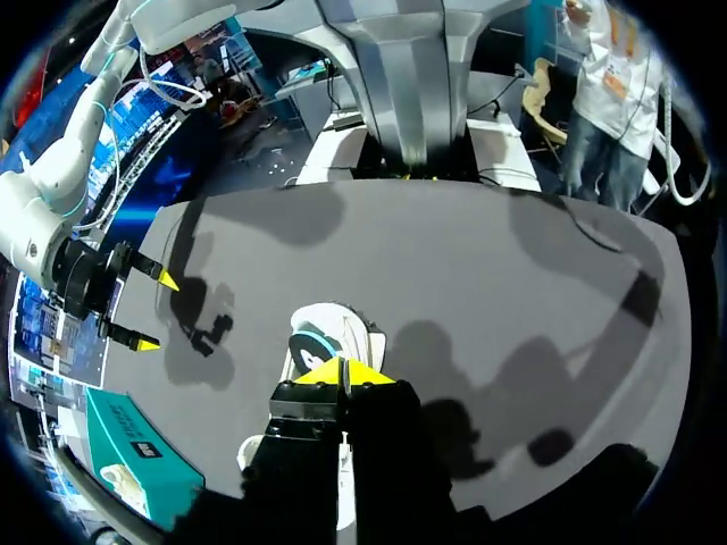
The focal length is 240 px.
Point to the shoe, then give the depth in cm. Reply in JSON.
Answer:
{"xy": [324, 337], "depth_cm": 19.8}

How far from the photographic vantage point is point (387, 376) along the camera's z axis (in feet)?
0.899

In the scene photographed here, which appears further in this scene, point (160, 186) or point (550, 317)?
point (160, 186)

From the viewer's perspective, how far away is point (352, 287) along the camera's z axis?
336 mm

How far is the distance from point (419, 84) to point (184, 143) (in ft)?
8.371

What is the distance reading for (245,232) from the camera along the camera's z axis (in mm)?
446

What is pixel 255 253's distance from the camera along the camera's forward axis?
41.3 centimetres

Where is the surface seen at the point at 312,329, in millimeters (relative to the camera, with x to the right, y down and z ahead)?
(-37, 50, 202)

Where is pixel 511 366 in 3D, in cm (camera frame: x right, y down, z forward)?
(19.3, 11.7, 23.5)

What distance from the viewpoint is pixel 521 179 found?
57.0 centimetres

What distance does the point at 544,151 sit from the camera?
1.229 metres

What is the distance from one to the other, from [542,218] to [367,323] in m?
0.327

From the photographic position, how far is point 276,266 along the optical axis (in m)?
0.387

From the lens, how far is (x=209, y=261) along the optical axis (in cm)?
44.4

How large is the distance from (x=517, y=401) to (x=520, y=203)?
301mm

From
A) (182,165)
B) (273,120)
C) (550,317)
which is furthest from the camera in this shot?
(273,120)

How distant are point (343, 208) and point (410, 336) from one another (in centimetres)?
23.8
